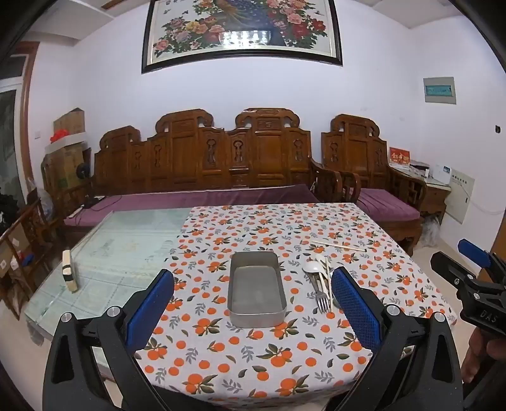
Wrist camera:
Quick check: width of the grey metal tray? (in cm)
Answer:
13.6cm.
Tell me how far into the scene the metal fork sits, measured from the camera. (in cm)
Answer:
41.5cm.
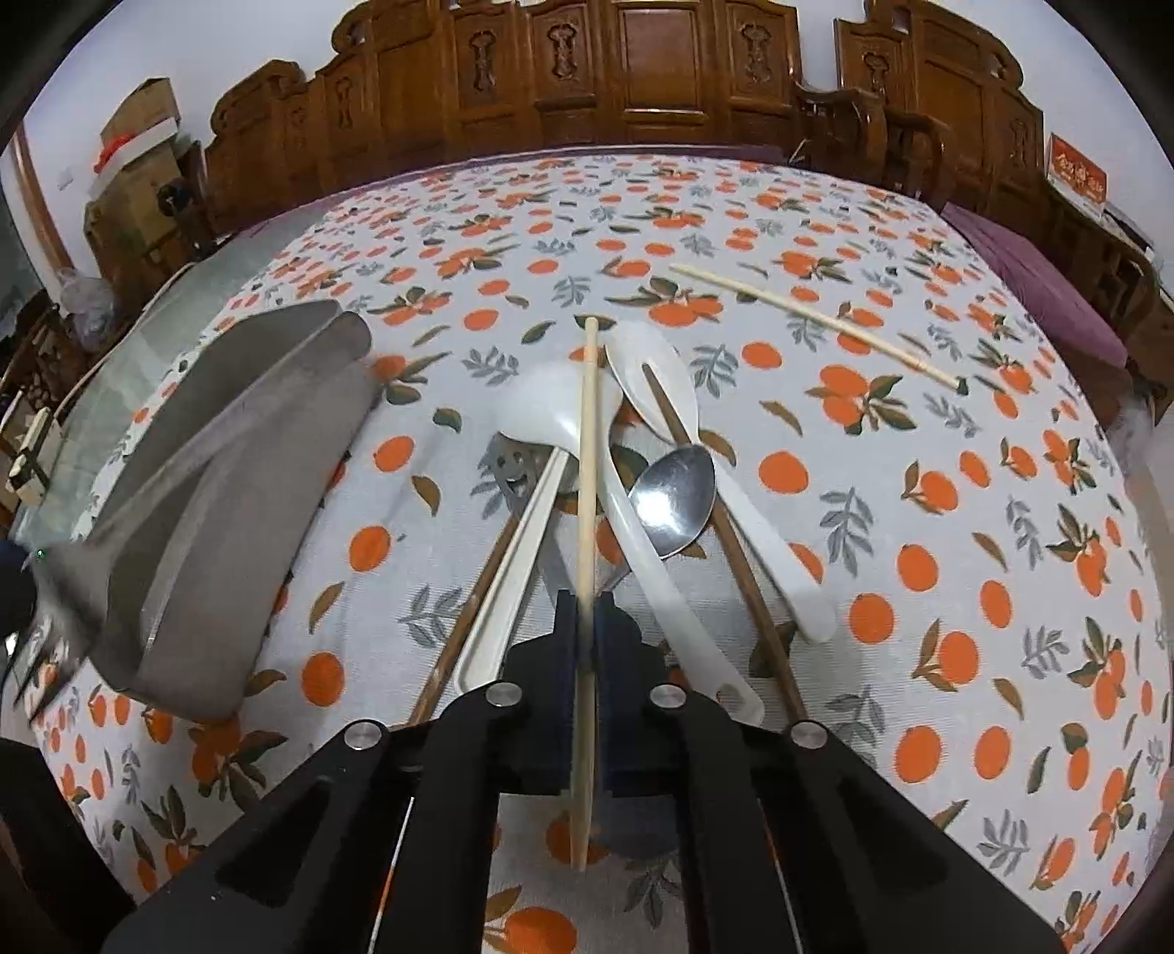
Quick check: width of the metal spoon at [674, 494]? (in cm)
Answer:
3.0cm.
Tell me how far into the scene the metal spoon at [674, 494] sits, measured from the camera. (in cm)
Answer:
15.3cm.
